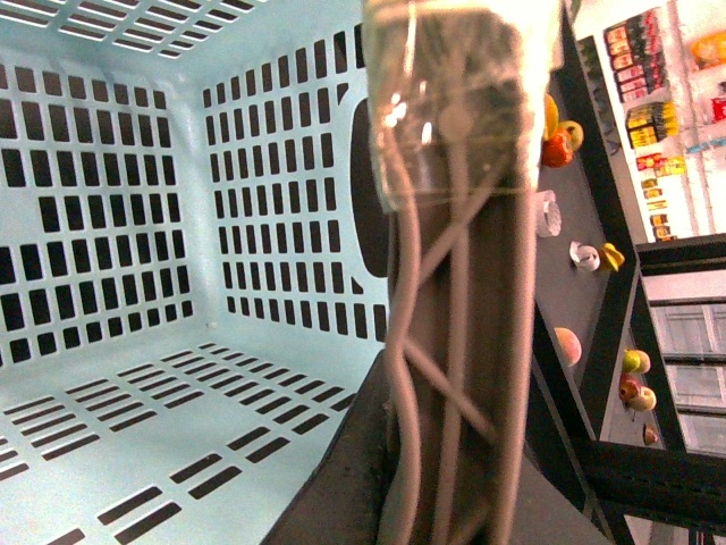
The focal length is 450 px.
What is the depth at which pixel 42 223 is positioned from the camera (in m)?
0.276

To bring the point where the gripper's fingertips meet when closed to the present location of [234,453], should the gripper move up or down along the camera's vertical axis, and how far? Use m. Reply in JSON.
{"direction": "down", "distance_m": 0.070}

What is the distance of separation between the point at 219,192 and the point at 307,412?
0.604 ft

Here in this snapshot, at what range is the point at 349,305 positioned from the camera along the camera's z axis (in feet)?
0.960

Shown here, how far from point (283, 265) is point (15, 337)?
16.6 cm

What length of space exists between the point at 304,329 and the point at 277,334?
27 millimetres

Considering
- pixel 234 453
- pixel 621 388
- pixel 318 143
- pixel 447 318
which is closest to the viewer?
pixel 447 318

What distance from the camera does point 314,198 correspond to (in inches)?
11.83

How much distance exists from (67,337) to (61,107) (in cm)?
14.6

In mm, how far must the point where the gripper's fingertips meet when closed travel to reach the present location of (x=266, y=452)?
151

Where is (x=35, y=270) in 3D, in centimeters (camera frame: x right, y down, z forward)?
(-20.0, -0.5, 27.4)

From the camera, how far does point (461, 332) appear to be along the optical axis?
0.068 m

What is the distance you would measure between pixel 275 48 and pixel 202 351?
0.720ft

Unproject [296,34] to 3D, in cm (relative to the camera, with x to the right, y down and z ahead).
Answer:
(-4.0, -14.8, 27.4)

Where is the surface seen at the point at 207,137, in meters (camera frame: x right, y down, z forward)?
(-0.117, -0.105, 0.337)

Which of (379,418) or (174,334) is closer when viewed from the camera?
(379,418)

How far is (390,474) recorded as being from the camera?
2.61 inches

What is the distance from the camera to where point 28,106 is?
266 millimetres

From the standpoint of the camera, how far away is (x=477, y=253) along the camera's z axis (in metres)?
0.068

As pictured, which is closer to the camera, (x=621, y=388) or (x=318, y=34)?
(x=318, y=34)

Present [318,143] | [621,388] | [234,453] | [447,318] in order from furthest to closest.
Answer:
[621,388] → [318,143] → [234,453] → [447,318]

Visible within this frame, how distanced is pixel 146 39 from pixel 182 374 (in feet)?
0.713

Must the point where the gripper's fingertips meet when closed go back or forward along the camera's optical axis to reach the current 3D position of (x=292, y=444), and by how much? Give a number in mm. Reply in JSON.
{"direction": "forward", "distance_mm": 126}

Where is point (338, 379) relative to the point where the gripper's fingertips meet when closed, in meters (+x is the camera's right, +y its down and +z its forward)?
(-0.026, 0.047, 0.192)

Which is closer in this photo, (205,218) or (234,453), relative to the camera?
(234,453)

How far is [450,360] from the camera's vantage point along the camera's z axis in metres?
0.067

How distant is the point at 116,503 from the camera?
0.192 m
